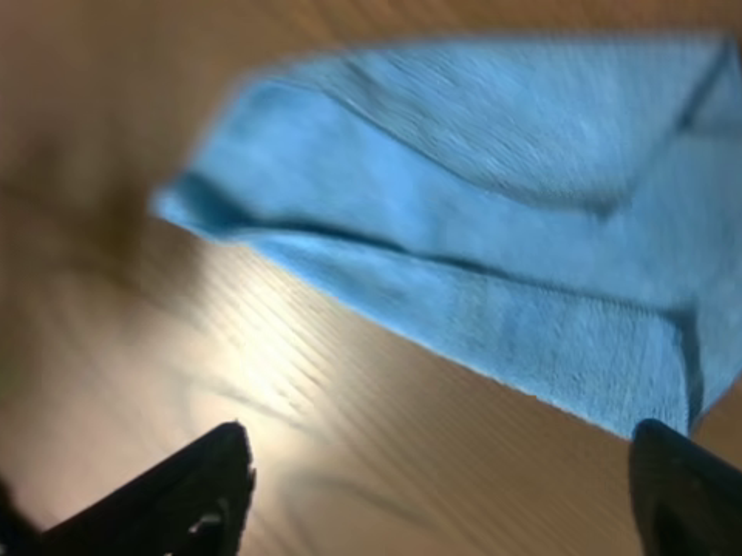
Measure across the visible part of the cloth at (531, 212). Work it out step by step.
Physical size ~ 19.0 cm
Edge pixels: (458, 362), (619, 35)
Apparent size = sqrt((619 - 458)**2 + (362 - 35)**2) = 364 px
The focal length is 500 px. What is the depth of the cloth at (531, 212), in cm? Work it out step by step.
Distance = focal length * physical size / apparent size = 500 * 19.0 / 364 = 26.1 cm
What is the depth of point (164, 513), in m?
0.07
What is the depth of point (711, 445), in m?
0.27
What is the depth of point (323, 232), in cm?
28.4
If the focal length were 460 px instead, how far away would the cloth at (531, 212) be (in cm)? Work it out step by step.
Distance = focal length * physical size / apparent size = 460 * 19.0 / 364 = 24.0 cm
